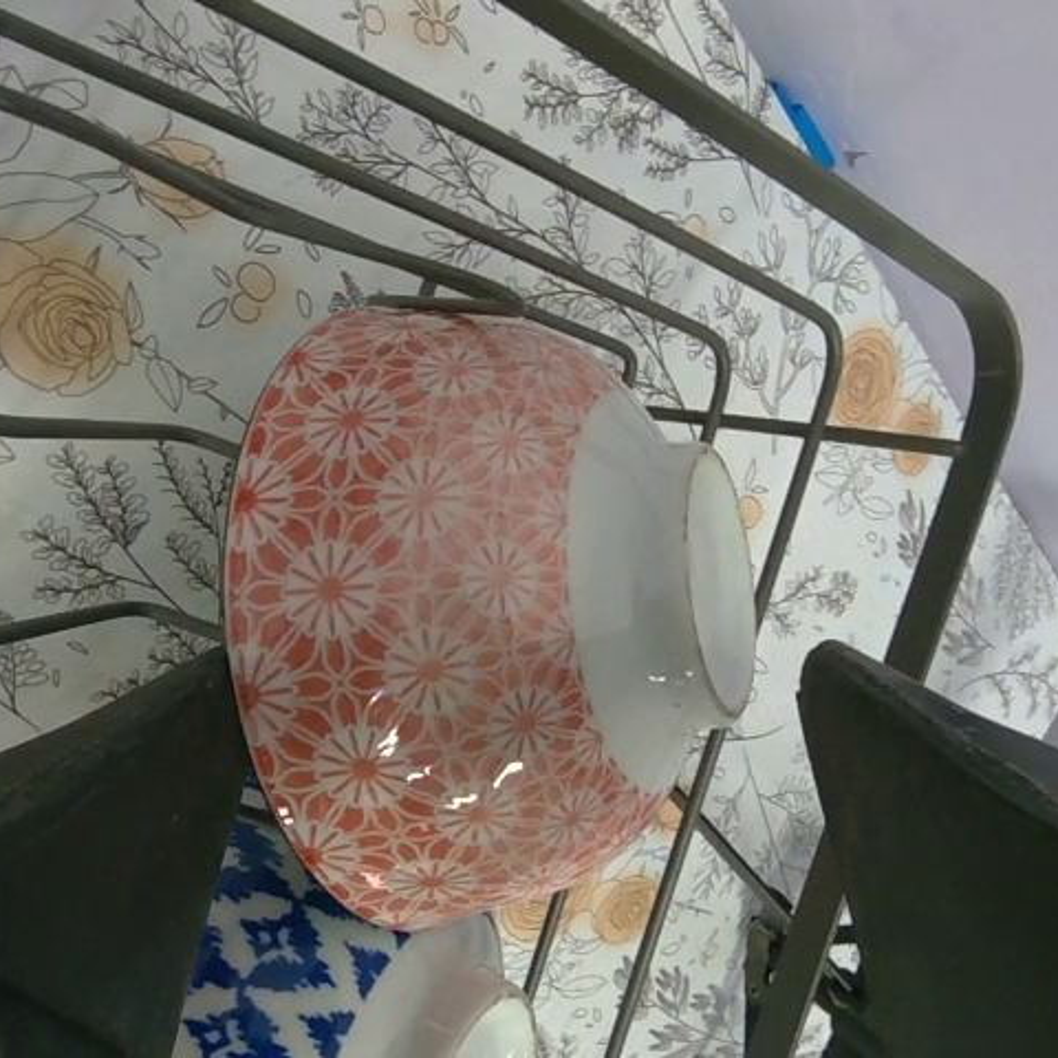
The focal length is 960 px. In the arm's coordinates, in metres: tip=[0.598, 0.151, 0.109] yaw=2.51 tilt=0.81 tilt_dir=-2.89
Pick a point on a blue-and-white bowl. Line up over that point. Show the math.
Blue-and-white bowl: pixel (294, 981)
Where the gripper would land: (526, 656)
Offset right in the image ≈ -0.038 m
Offset up in the image ≈ -0.051 m
Image right, in the arm's axes = (cos(yaw), sin(yaw)) = (cos(2.51), sin(2.51)) = (-0.807, 0.590)
Image up, in the arm's axes = (-sin(yaw), cos(yaw)) = (-0.590, -0.807)
Move = offset right × image right + offset up × image up = -0.038 × (-0.807, 0.590) + (-0.051) × (-0.590, -0.807) = (0.061, 0.019) m
Target = tip + move = (0.598, 0.151) + (0.061, 0.019) = (0.659, 0.170) m
Distance to move = √(0.061² + 0.019²) = 0.064 m
Lined up to begin with (within 0.02 m)? 0.064 ≥ 0.02, so no
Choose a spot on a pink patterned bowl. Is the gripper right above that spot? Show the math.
Pink patterned bowl: pixel (448, 605)
Where the gripper would land: (526, 656)
Offset right in the image ≈ -0.017 m
Offset up in the image ≈ 0.013 m
Image right, in the arm's axes = (cos(yaw), sin(yaw)) = (cos(2.51), sin(2.51)) = (-0.807, 0.590)
Image up, in the arm's axes = (-sin(yaw), cos(yaw)) = (-0.590, -0.807)
Move = offset right × image right + offset up × image up = -0.017 × (-0.807, 0.590) + 0.013 × (-0.590, -0.807) = (0.006, -0.021) m
Target = tip + move = (0.598, 0.151) + (0.006, -0.021) = (0.604, 0.130) m
Distance to move = √(0.006² + (-0.021)²) = 0.022 m
Lined up (within 0.02 m)? 0.022 ≥ 0.02, so no
